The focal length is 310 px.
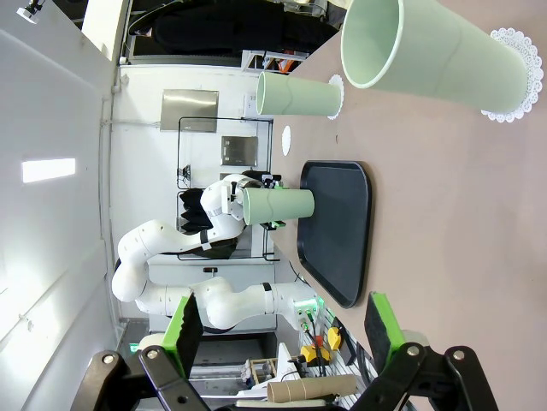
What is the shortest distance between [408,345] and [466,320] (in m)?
0.247

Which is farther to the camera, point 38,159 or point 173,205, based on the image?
point 173,205

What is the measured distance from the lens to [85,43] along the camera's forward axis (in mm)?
2411

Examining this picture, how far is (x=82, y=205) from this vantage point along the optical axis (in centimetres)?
304.8

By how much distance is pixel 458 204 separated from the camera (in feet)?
0.979

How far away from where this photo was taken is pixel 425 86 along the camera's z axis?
18.8 centimetres

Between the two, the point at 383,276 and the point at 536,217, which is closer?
the point at 536,217

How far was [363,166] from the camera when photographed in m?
0.508

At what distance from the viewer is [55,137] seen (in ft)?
7.422

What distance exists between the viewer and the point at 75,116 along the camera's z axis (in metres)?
2.621

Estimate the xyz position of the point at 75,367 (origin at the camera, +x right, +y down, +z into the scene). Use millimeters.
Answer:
(-2174, 1650, 2575)

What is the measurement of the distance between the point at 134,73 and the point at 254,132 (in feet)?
6.393

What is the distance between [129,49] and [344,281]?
14.604 ft

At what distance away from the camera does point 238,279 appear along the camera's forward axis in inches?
179.37

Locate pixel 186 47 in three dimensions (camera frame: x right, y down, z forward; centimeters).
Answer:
(-69.8, -131.3, 211.4)

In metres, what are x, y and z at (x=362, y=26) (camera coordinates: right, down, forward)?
(0.072, -0.155, 0.216)

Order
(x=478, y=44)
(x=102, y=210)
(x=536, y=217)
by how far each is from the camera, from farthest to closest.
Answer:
(x=102, y=210), (x=536, y=217), (x=478, y=44)

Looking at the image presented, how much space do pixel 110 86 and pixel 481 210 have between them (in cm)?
441.4

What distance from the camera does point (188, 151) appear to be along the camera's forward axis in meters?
4.130

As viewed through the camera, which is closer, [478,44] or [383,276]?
[478,44]

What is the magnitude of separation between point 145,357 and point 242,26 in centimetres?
234.5

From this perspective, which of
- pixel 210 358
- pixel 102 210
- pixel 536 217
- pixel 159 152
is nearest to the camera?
pixel 536 217

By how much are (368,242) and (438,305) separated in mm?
184
